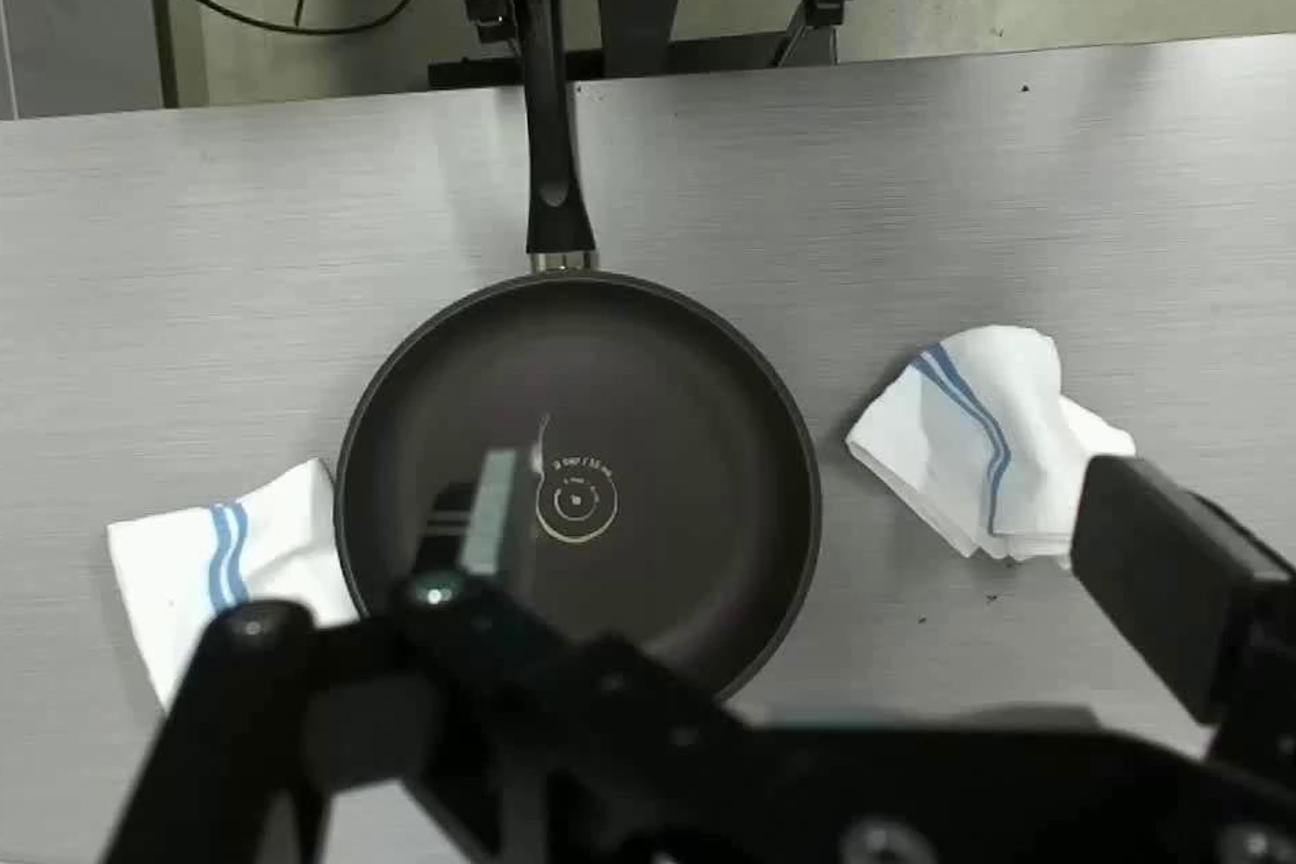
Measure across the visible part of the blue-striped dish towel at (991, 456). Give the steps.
Actual size ~ 13.1 cm
Edge pixels: (930, 524), (1061, 380)
Size in pixels = sqrt((1061 - 930)**2 + (524 - 380)**2) = 195 px
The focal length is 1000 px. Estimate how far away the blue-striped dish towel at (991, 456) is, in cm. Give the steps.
Depth = focal length * actual size / size in pixels = 1000 * 13.1 / 195 = 67.2 cm
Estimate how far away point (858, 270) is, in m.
0.677
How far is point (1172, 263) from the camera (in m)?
0.667
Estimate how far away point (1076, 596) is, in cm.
69.7
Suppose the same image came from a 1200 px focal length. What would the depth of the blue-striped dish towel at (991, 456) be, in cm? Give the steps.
Depth = focal length * actual size / size in pixels = 1200 * 13.1 / 195 = 80.6 cm
